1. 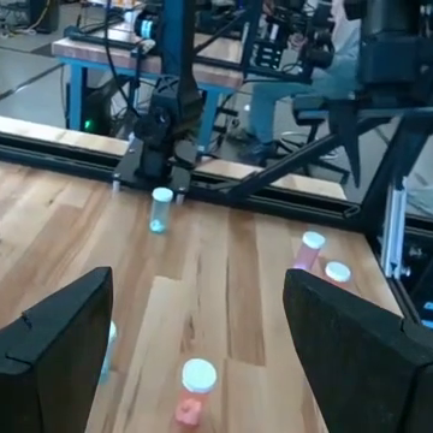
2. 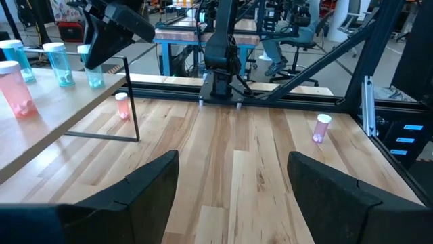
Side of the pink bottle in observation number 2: left.
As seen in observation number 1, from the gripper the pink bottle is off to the right.
